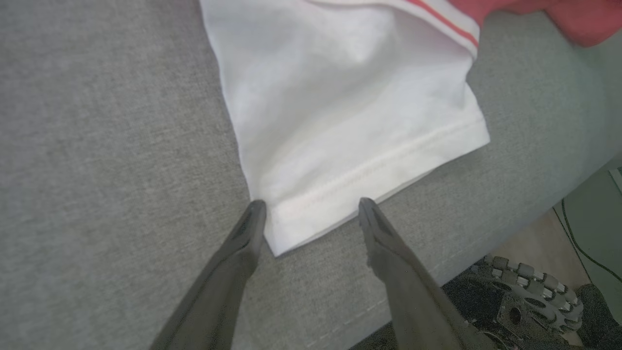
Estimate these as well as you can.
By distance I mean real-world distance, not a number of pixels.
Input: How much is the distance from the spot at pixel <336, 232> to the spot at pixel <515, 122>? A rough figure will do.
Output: 14 centimeters
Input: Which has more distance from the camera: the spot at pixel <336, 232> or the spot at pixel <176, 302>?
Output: the spot at pixel <336, 232>
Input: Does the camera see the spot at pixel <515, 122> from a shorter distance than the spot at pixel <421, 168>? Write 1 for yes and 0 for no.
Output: 0
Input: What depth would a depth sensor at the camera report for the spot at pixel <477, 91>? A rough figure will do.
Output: 14 centimeters
